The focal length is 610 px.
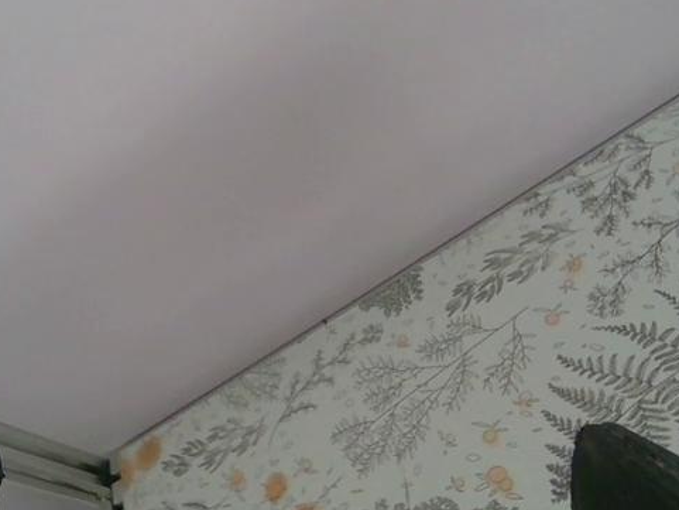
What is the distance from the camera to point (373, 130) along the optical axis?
41.1 centimetres

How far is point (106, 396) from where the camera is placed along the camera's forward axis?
0.514 m

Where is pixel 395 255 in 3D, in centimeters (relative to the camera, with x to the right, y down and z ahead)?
(4.4, 0.0, 50.6)

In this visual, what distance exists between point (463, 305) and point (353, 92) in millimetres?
178

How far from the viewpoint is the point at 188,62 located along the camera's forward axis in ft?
1.094

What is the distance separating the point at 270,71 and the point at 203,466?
0.325m

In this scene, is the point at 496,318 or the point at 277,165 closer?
the point at 277,165

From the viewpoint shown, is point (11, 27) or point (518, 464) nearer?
point (11, 27)

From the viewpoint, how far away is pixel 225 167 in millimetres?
390

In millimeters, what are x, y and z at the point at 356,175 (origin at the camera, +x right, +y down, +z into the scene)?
(10, -56, 433)

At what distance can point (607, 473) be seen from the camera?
0.089 metres

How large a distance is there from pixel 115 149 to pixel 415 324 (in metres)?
0.254

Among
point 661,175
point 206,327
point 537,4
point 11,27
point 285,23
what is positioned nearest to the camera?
point 11,27

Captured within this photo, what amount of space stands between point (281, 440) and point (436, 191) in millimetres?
225

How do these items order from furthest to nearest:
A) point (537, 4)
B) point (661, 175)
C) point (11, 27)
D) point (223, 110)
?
point (661, 175) > point (537, 4) > point (223, 110) > point (11, 27)

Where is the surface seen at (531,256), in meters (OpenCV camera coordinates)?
(0.136, 0.001, 0.457)

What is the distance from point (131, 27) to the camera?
0.308 m

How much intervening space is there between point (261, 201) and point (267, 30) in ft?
0.402

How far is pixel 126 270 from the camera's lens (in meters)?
0.422

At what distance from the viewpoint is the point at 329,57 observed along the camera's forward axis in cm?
36.2

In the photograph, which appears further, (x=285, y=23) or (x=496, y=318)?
(x=496, y=318)

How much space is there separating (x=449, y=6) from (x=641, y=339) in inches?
9.17

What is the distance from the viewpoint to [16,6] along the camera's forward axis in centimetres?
28.0
